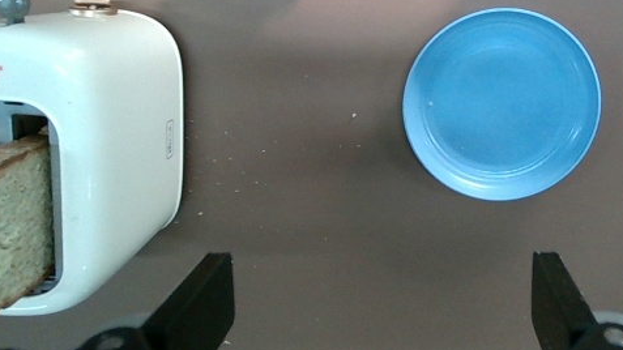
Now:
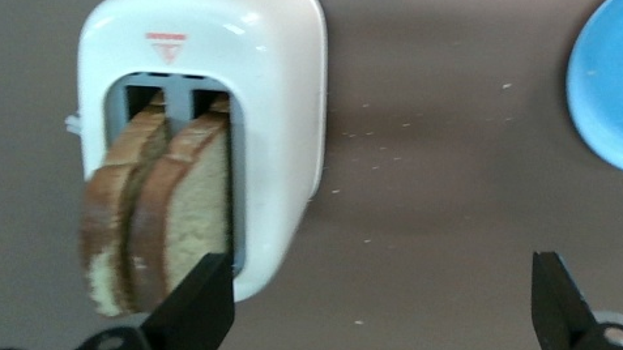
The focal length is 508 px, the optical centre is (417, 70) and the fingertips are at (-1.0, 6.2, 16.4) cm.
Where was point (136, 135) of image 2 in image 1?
out of view
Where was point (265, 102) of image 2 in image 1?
[79, 126]
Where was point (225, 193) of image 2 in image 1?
[44, 208]
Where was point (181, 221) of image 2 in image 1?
out of view
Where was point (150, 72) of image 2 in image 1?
out of view
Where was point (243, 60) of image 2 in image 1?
[58, 89]
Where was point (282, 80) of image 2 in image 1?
[99, 107]
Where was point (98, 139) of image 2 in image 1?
out of view
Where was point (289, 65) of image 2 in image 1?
[110, 94]
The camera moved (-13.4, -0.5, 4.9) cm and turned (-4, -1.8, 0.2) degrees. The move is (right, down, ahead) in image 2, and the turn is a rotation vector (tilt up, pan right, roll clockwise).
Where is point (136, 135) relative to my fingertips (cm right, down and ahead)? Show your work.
Same point in image 1: out of view, so can't triangulate
Depth by eye ~ 29.9 cm
Right of the camera ~ -16.7 cm
Down from the camera ~ 3.8 cm
From the fingertips = (right, down, depth) - fingertips = (-16.7, 3.8, 29.9) - (-1.0, 6.2, 16.4) = (-15.7, -2.4, 13.5) cm
Is that point where the fingertips would close? no
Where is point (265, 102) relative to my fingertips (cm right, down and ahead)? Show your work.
Same point in image 1: (79, 126)
Lens distortion: small
Without the rotation = (79, 126) rotated by (4, 1.8, -0.2) degrees = (103, 91)
Shift in x = 103 - 265 = -162 px
Pixels from centre = 103 - 417 = -314 px
Depth = (focal length * move right - pixels from centre * move ahead) / shift = (508 * (-13.4) - (-314) * 4.9) / (-162) = (-6807.2 - (-1538.6)) / (-162) = -5268.6 / (-162) = 32.5 cm
Right of the camera = (x - centre x) * depth / focal length = (265 - 417) * 32.5 / 508 = -9.7 cm
Down from the camera = (y - centre y) * depth / focal length = (102 - 70) * 32.5 / 508 = 2.0 cm
From the fingertips = (right, down, depth) - fingertips = (-9.7, 2.0, 32.5) - (-1.0, 6.2, 16.4) = (-8.7, -4.2, 16.1) cm
Is that point where the fingertips would close? no
